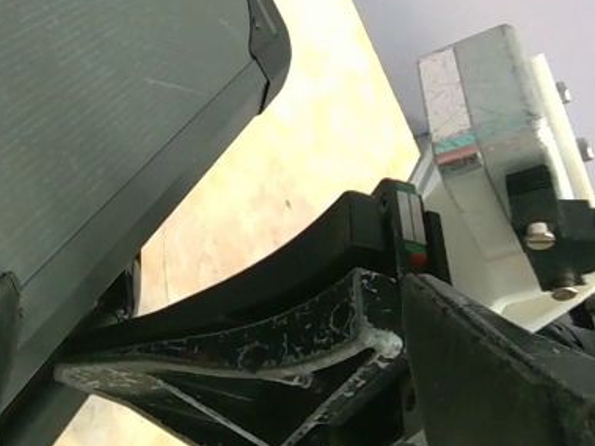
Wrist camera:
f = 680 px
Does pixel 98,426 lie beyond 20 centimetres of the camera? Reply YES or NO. YES
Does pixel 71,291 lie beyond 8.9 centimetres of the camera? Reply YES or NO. YES
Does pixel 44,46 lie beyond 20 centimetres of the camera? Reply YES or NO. NO
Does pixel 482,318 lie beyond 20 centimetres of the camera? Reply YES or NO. NO
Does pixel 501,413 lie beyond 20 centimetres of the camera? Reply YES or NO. NO
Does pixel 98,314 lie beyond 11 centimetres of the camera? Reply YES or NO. YES
